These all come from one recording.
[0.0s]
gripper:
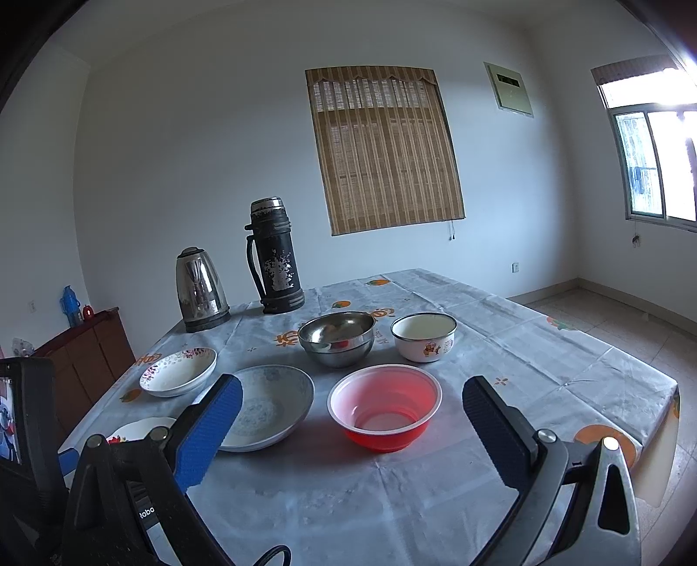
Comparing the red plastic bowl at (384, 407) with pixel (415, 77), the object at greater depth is pixel (415, 77).
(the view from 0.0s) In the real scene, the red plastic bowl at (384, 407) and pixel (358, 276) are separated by 1.88 m, point to point.
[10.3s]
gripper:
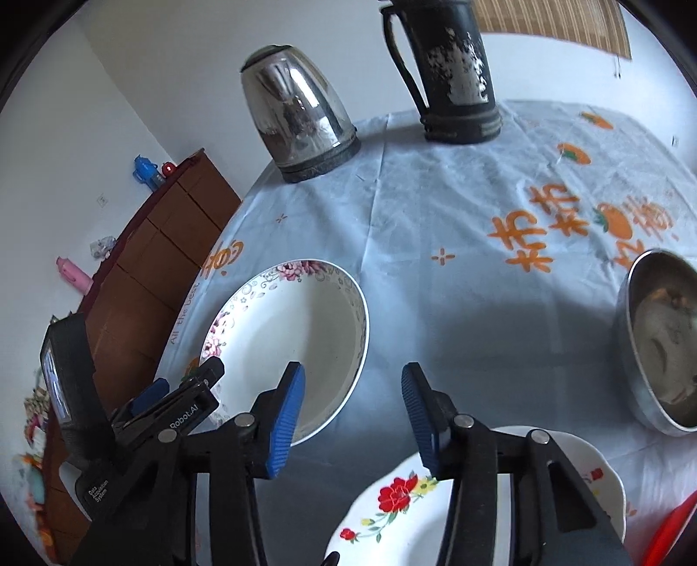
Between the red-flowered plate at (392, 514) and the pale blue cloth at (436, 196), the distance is 0.30 m.
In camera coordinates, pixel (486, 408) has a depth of 0.15 m.
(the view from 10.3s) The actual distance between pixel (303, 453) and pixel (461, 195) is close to 0.30 m.
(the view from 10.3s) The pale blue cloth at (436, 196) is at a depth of 0.28 m.
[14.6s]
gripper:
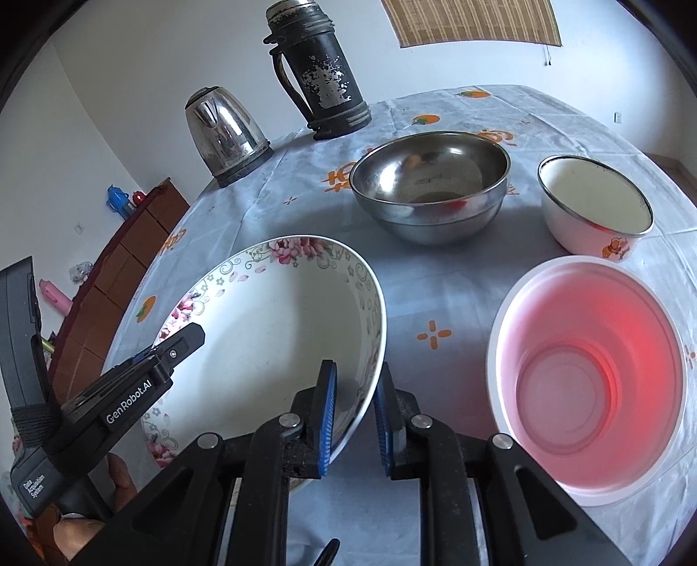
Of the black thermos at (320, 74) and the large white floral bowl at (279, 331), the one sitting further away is the black thermos.
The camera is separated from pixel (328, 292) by 0.17 m.
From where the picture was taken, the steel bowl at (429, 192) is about 0.21 m away.
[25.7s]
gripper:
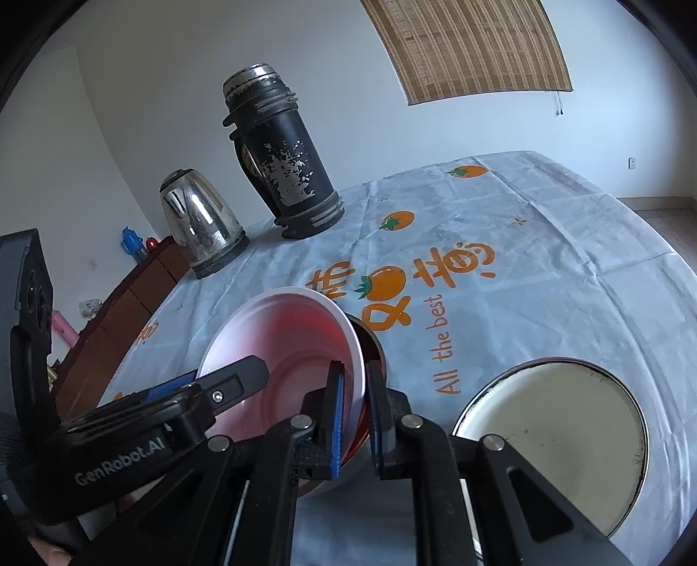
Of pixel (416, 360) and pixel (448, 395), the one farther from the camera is pixel (416, 360).
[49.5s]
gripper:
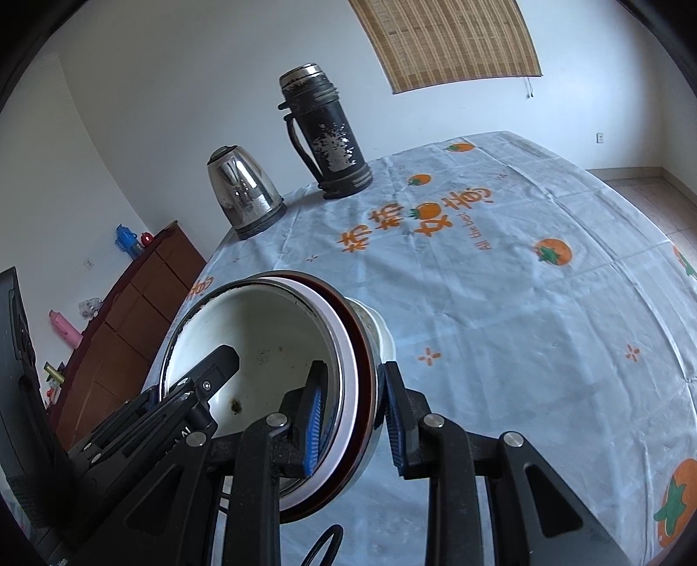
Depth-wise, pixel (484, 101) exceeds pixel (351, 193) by 0.71 m.
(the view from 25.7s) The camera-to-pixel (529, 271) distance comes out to 0.22 m.
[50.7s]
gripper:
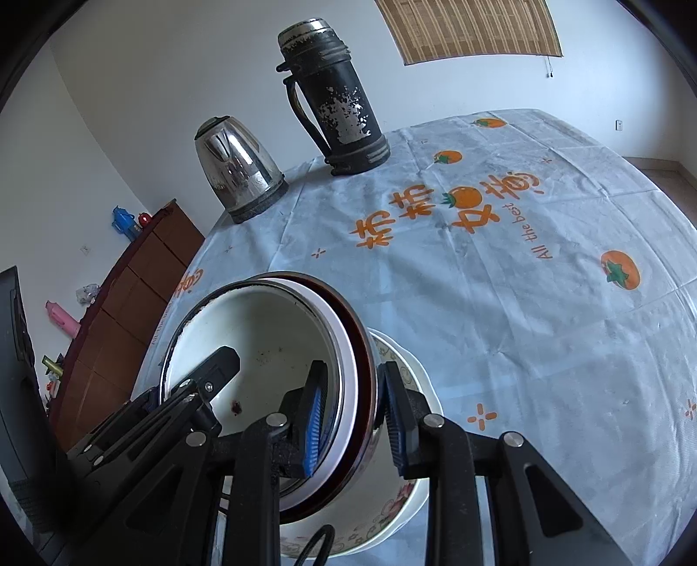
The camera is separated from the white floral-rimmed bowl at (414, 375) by 0.16 m.
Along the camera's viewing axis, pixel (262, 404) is 0.15 m out.
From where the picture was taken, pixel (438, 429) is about 0.07 m away.
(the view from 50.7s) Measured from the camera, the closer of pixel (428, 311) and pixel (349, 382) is pixel (349, 382).
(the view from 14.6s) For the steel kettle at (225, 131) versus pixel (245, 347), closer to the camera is pixel (245, 347).
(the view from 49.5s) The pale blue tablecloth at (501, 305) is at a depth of 0.25 m.
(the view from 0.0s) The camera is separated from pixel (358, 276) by 2.15 m.
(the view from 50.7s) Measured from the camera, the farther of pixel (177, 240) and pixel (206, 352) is pixel (177, 240).
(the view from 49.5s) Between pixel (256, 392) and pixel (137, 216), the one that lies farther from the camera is pixel (137, 216).
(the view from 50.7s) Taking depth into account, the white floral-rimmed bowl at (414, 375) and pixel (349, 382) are 0.08 m apart.
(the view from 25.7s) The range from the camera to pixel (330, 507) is 0.13 m.
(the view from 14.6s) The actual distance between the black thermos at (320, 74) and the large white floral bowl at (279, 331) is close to 0.48 m.
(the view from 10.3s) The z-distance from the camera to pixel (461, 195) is 0.27 m.
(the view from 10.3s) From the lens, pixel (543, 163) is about 0.25 m away.
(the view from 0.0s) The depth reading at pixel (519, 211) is 2.24 m.
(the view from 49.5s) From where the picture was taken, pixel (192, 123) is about 1.47 m away.
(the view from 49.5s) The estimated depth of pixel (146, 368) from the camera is 1.55 m.
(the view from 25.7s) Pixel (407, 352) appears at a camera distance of 0.21 m.
